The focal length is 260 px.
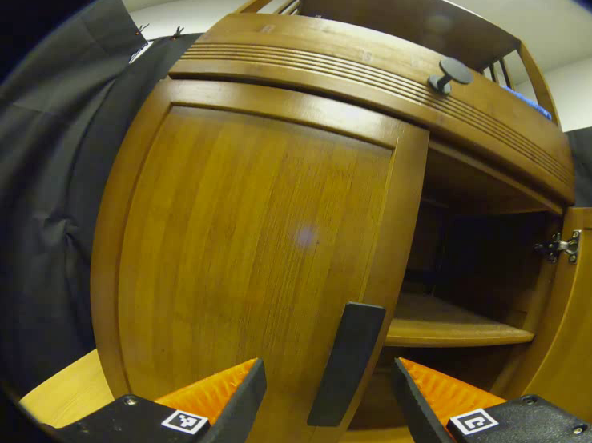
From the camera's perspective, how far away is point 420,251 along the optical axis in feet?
1.702

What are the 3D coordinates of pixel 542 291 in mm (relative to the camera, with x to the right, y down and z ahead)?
(386, 121, 249)

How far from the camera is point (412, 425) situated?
0.228 feet

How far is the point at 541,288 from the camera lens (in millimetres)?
251

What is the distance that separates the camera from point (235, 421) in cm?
7.5

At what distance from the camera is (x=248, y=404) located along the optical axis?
99mm

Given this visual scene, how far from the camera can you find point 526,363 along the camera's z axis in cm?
23.4

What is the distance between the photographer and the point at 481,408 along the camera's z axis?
2.18 inches

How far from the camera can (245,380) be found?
0.110 metres

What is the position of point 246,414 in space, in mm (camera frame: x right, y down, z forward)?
(-30, 107, 91)

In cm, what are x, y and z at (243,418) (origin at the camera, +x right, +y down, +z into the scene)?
(-3.0, 10.5, 8.6)

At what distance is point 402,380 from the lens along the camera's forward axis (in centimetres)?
10.7
